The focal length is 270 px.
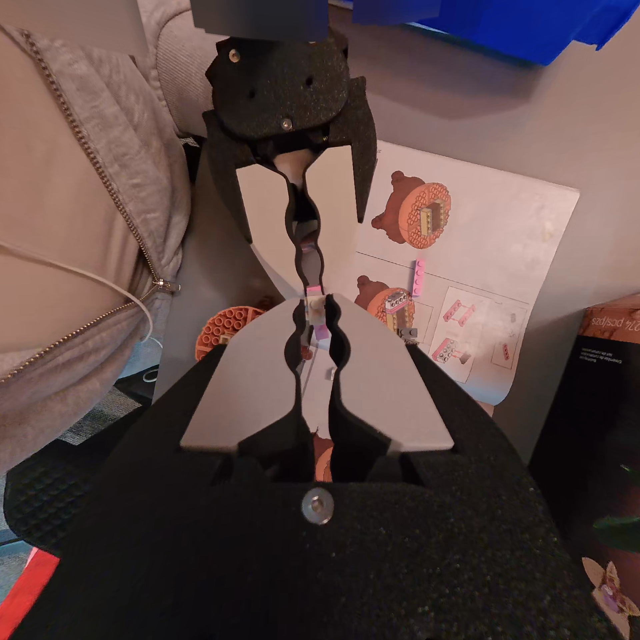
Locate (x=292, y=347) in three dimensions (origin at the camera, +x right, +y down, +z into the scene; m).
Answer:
(-0.010, 0.010, 0.097)

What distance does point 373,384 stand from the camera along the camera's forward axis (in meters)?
0.079

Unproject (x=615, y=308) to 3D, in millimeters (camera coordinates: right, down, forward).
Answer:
(225, -9, 204)

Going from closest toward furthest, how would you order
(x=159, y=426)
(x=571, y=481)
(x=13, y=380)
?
(x=159, y=426)
(x=13, y=380)
(x=571, y=481)

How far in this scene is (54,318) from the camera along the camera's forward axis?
15.9 cm

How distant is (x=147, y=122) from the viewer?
19.4 cm

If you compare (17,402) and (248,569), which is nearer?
(248,569)

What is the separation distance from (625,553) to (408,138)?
320mm

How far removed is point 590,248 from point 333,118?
0.785 ft

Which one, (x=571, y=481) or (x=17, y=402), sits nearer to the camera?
(x=17, y=402)

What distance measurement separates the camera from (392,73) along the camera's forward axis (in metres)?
0.233

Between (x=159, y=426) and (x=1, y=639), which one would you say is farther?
(x=1, y=639)

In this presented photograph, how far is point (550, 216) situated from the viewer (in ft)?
0.742

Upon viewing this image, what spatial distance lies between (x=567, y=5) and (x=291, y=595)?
31.7 centimetres

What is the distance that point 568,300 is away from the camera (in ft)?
0.752

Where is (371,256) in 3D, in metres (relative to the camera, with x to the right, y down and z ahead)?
(0.048, -0.058, 0.247)

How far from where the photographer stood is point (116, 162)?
0.173 meters

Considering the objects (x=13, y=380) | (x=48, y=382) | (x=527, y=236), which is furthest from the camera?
(x=527, y=236)

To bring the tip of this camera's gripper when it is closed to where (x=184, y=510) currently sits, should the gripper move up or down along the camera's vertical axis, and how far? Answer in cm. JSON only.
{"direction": "down", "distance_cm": 4.5}

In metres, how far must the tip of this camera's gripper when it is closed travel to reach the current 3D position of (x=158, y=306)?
0.189

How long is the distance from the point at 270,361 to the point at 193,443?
31 mm

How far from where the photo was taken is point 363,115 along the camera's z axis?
14.1cm

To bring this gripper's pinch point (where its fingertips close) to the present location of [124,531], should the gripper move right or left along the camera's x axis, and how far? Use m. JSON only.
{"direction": "left", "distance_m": 0.034}

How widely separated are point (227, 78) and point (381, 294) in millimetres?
180

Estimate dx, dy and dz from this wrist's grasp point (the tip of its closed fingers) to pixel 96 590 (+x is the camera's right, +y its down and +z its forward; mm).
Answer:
(-32, 50, -103)

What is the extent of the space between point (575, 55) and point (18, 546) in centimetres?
207.5

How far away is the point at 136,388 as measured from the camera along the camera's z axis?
1.298 feet
